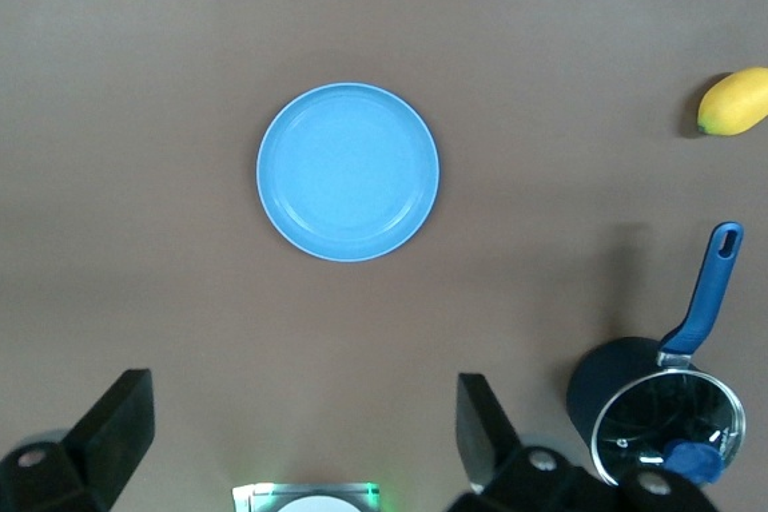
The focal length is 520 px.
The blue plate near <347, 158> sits 17 in from the gripper's fingertips.
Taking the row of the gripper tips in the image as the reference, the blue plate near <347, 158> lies above it.
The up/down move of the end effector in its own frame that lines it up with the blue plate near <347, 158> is 2 in up.
